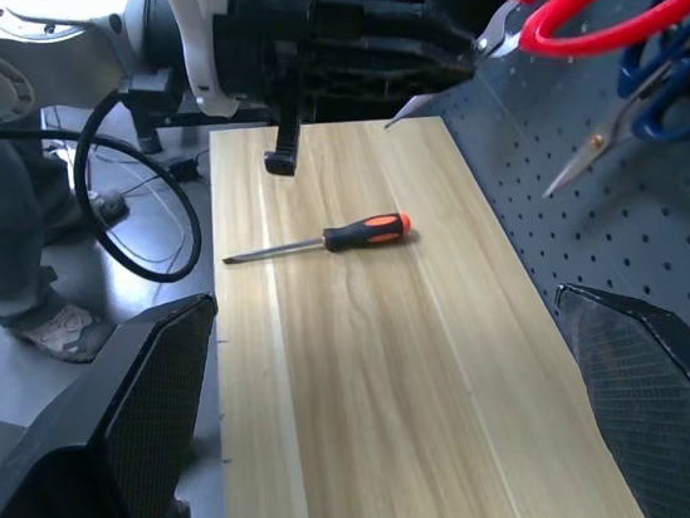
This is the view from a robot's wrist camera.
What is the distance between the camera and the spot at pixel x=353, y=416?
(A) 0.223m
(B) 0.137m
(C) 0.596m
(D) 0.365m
D
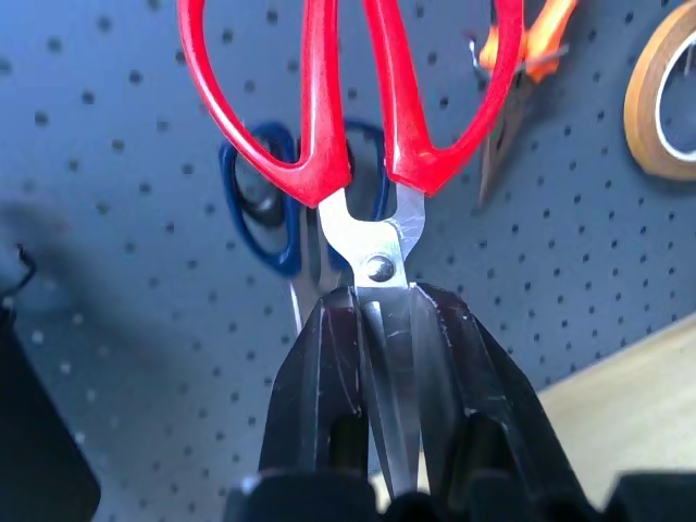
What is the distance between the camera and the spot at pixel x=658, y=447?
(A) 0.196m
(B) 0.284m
B
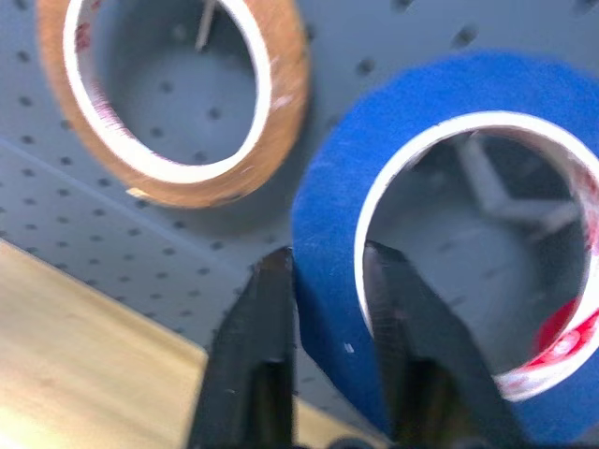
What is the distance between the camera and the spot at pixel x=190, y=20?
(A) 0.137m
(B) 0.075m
A
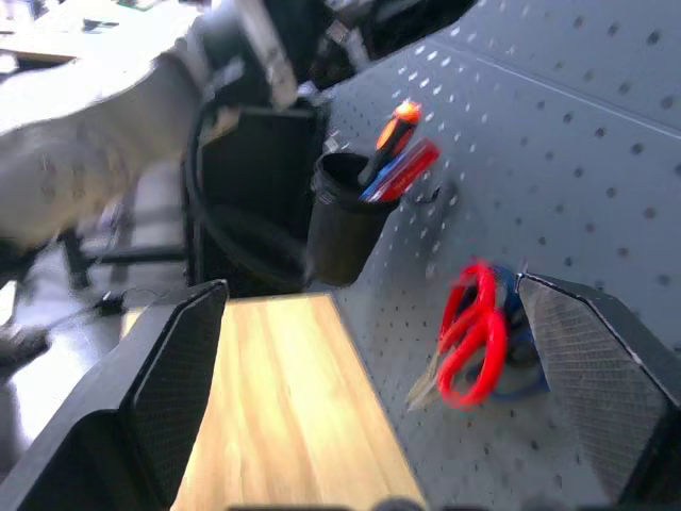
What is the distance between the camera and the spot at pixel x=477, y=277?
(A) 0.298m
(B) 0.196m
A
